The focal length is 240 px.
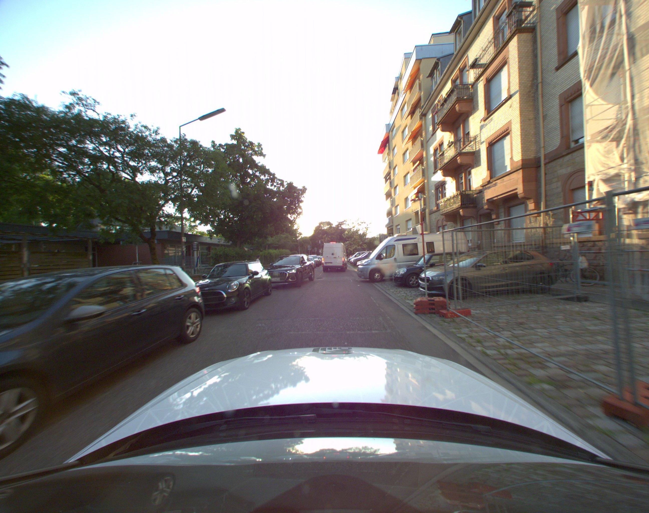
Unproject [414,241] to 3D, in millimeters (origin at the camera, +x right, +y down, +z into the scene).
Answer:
(4582, -740, 13060)

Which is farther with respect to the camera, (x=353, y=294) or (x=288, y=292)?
(x=288, y=292)

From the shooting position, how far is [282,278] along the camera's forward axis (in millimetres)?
11110

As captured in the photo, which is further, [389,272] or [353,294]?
[389,272]

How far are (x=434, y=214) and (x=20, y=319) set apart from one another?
76.9 ft

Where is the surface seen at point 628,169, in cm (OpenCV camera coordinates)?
(750, -211, 607)

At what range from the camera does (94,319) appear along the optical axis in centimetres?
273

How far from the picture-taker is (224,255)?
666 inches

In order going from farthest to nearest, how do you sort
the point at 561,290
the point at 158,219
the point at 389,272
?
the point at 389,272 → the point at 158,219 → the point at 561,290

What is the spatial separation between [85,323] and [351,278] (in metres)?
13.1

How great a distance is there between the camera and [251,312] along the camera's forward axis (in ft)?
21.5

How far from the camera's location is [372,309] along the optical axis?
258 inches

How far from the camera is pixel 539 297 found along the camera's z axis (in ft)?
20.1

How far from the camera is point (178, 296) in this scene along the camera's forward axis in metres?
4.18

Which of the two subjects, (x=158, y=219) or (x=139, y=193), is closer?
(x=139, y=193)

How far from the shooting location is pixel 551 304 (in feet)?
19.7

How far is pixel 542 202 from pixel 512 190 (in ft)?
4.67

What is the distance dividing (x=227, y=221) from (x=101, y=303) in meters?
23.4

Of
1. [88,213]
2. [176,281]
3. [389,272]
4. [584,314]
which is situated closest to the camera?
[176,281]

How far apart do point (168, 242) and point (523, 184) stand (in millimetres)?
25689

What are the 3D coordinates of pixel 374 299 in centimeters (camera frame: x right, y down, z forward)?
(151, 143, 798)

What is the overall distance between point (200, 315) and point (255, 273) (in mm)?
3392

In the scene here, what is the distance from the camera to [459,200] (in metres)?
15.3
